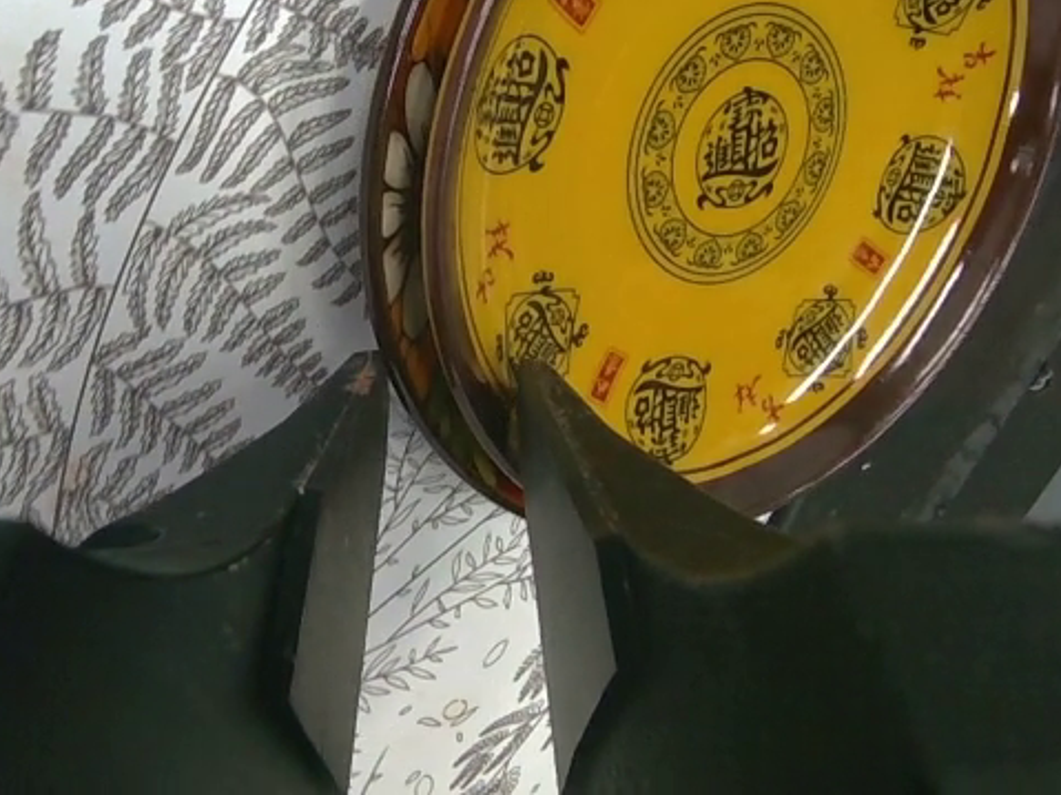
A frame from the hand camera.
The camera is 0.134 m above the table.
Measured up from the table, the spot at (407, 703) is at 0.000 m.
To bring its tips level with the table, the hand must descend 0.016 m.
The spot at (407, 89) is 0.019 m above the table.
